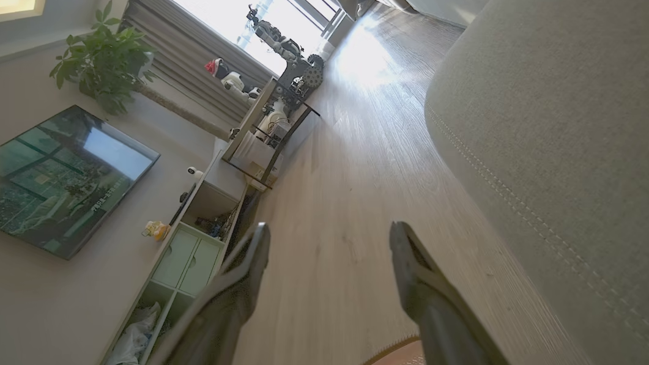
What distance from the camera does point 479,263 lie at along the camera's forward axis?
1.974ft

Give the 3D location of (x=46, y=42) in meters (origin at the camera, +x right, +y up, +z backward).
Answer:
(-2.611, 1.319, -2.774)

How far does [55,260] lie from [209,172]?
1.05 meters

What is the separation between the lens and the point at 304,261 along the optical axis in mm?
1289

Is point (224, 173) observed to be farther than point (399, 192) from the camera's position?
Yes

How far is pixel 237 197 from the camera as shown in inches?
92.22

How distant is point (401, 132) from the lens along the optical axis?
3.794 ft

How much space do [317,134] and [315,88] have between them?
122.7 centimetres

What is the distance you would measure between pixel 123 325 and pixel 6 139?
158.8cm

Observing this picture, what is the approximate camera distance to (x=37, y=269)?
1571mm

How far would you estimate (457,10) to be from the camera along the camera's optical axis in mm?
777

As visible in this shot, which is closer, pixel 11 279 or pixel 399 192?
pixel 399 192

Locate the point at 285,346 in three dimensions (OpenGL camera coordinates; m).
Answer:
(-0.135, -0.570, -1.052)

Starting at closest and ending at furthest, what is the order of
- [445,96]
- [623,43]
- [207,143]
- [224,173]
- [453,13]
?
1. [623,43]
2. [445,96]
3. [453,13]
4. [224,173]
5. [207,143]

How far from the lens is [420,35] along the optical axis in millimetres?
1507

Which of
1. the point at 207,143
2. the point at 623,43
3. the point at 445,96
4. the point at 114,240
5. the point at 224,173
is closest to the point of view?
the point at 623,43

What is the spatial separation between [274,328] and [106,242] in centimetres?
136.7

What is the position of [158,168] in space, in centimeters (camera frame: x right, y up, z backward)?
(-137.4, 11.6, -252.2)

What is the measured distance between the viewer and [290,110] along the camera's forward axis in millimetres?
3548

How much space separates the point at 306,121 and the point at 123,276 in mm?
1780

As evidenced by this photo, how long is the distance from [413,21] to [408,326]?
163.5 centimetres

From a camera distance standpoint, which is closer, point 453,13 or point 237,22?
point 453,13

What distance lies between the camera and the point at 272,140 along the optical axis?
283.2 centimetres
